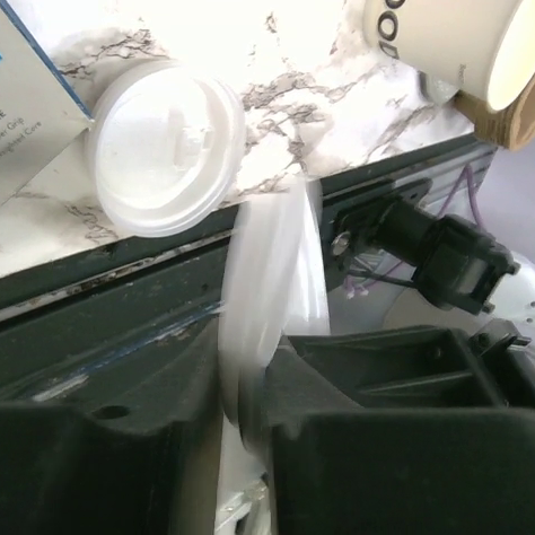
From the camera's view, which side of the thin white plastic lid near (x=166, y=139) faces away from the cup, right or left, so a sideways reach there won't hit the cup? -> left
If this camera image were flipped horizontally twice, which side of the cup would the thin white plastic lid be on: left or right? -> left
